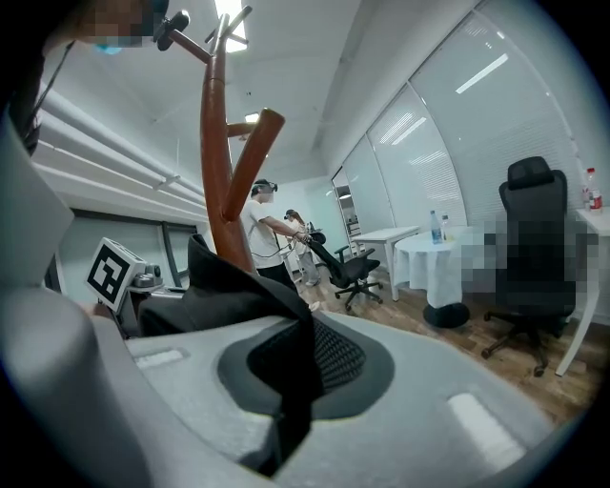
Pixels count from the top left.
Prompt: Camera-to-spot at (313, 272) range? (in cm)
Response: That's 291 centimetres.

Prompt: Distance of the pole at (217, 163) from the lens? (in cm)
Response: Depth: 12 centimetres.

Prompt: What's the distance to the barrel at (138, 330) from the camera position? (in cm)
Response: This photo doesn't show any barrel.

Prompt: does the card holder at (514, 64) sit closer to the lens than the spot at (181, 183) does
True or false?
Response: No card holder in view, so I can't say.

